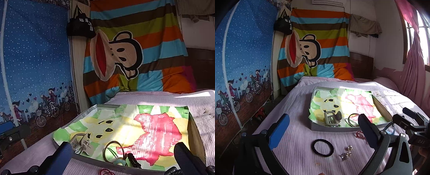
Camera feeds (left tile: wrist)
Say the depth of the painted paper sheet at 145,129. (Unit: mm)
Close to 327 mm.

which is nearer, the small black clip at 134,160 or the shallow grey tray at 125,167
That would be the shallow grey tray.

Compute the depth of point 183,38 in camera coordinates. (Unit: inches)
Somewhere near 50.8 in.

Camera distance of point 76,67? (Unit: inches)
55.6 in, roughly.

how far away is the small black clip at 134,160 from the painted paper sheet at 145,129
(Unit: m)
I'd say 0.132 m.

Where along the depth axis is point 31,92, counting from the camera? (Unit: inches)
Point 31,92 sits about 31.8 in away.

